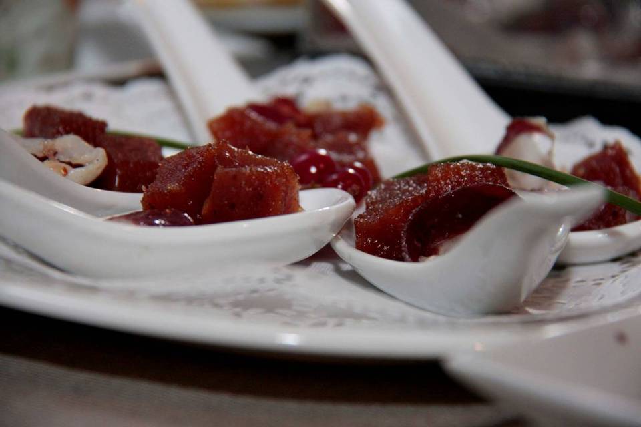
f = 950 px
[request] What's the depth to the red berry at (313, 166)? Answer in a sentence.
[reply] The range from the camera to the red berry at (313, 166) is 28.7 centimeters.
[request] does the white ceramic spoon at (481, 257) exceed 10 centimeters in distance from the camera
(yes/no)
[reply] Yes.
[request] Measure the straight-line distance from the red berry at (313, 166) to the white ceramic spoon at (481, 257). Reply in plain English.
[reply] Straight-line distance, the red berry at (313, 166) to the white ceramic spoon at (481, 257): 8.5 centimeters.
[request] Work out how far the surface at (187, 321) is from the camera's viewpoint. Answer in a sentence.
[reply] The camera sees the surface at (187, 321) at a depth of 20.4 centimeters.
